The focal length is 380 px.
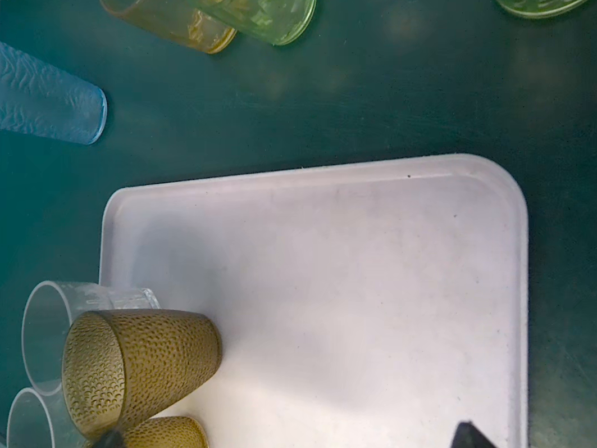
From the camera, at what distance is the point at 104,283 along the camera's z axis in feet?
1.28

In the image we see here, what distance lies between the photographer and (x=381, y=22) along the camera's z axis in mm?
260

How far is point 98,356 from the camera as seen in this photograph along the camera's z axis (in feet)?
0.78

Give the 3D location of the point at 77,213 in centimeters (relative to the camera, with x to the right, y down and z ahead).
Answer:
(-27.2, -1.2, 45.1)

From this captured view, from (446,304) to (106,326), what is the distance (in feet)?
0.68

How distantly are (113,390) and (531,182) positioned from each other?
0.872ft

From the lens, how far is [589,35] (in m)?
0.20

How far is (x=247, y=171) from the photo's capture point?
312 mm

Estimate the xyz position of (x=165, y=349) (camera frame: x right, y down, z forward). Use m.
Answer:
(-0.090, 0.079, 0.250)

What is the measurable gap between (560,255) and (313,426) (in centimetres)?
17.9

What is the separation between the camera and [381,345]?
239mm

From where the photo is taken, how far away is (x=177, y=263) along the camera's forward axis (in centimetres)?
34.4

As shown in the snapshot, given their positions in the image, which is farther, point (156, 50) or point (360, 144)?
point (156, 50)

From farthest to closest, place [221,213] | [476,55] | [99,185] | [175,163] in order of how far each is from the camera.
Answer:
[99,185]
[175,163]
[221,213]
[476,55]

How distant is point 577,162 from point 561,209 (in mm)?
23

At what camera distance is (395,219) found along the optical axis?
24.1cm

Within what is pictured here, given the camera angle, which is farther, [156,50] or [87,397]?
[156,50]

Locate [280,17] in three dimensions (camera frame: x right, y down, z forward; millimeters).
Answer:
(-13, -136, 270)

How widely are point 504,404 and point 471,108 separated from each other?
0.15 m

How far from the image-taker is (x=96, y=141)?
1.439 feet

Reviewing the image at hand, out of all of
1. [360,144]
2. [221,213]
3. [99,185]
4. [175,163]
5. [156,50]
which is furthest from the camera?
[99,185]

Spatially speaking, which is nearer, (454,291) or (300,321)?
(454,291)

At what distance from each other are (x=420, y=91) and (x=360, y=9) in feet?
0.25
